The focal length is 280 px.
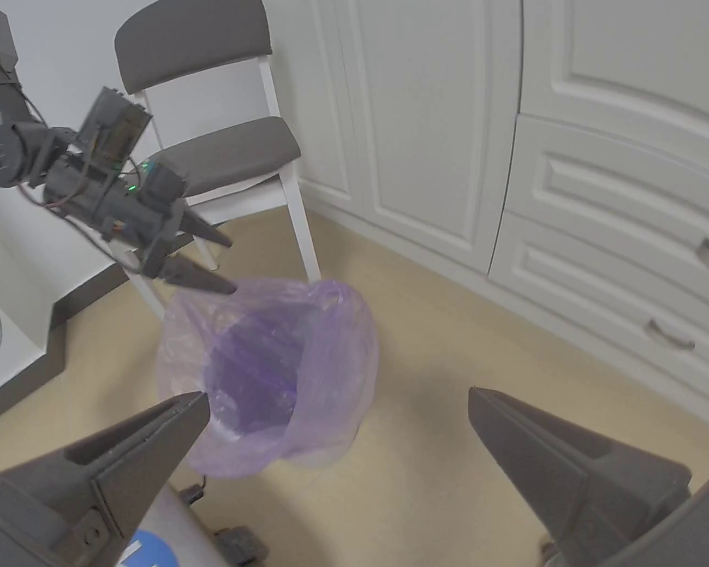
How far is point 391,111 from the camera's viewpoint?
54.9 centimetres

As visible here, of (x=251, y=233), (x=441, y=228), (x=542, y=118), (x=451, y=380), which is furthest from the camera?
(x=251, y=233)

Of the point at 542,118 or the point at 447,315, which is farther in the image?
the point at 447,315

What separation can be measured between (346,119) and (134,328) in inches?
34.90

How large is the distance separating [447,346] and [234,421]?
0.467 meters

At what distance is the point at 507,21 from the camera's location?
0.938ft

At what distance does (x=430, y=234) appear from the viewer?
69.8cm

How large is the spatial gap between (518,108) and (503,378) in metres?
0.507

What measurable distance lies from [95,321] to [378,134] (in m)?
1.110

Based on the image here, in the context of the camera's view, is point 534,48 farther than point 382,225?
No

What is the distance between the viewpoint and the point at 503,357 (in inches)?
22.79

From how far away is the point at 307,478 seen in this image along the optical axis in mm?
455

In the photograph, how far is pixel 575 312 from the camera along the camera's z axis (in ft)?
1.659

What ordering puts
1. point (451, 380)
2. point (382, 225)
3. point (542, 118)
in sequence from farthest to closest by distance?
1. point (382, 225)
2. point (451, 380)
3. point (542, 118)

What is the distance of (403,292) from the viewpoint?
2.452 feet

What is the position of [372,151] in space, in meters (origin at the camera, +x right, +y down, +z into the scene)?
(0.049, -0.329, 0.663)

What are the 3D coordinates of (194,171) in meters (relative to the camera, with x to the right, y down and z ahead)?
(-0.248, -0.170, 0.376)

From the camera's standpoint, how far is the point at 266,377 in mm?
438

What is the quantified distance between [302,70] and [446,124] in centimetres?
45.5

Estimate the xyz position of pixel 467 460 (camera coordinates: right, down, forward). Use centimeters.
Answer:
(20.2, 31.6, 44.8)

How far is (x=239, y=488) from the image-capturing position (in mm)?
439

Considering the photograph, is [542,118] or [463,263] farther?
[463,263]

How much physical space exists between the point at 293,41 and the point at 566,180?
0.730 m
